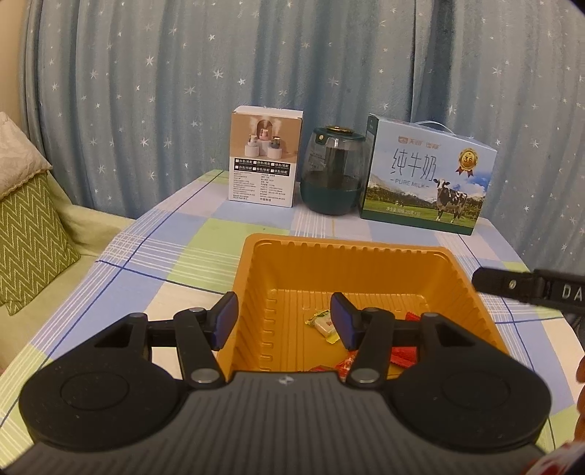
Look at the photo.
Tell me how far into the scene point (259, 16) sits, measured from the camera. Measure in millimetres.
535 millimetres
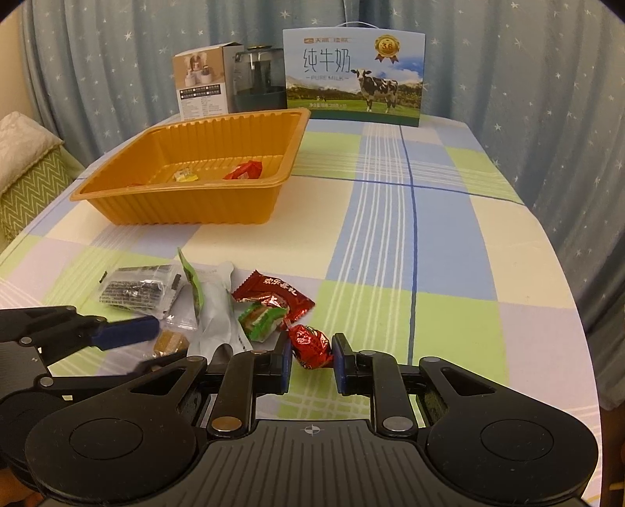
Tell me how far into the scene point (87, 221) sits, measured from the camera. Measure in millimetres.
321 millimetres
